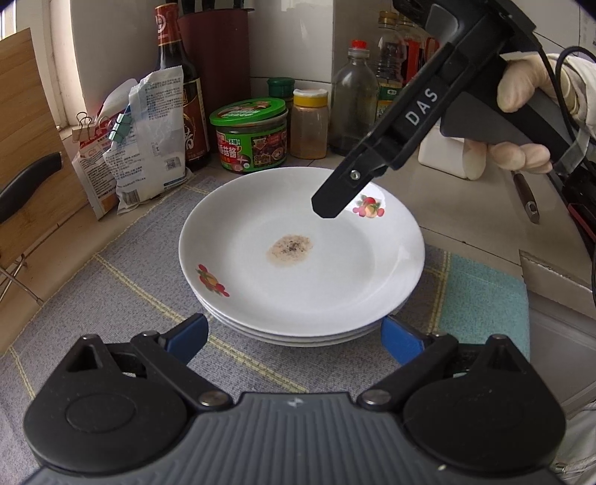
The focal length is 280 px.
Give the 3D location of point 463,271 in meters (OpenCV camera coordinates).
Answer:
(0.157, 0.019, 0.224)

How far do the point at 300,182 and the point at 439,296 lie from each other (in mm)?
166

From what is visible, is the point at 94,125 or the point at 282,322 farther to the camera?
the point at 94,125

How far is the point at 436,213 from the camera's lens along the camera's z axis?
294 mm

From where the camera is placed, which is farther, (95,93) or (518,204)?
(518,204)

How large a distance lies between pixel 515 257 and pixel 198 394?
33.0 centimetres

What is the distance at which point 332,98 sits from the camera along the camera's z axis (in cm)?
34.8

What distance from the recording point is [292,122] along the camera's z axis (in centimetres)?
35.7

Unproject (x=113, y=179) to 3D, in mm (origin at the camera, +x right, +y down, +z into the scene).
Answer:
(-229, -89, 287)

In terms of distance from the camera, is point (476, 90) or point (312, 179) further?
point (312, 179)

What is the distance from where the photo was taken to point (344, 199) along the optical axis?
146 millimetres

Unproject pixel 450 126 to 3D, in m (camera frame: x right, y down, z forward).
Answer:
(0.094, -0.075, 0.137)

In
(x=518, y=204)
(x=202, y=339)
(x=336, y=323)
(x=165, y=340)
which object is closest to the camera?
(x=165, y=340)

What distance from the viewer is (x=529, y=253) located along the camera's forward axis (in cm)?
24.8

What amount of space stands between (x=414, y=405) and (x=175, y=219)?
0.940 ft

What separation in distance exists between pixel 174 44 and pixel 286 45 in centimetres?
17.3

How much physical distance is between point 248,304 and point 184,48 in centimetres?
33.4

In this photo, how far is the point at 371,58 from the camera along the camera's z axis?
0.361 meters

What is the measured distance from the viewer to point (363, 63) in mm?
303

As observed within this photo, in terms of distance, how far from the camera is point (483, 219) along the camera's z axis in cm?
28.9

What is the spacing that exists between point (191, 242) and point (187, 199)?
0.132 m

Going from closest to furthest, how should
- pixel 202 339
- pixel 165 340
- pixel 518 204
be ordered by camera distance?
pixel 165 340 → pixel 202 339 → pixel 518 204

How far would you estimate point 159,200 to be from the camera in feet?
1.027
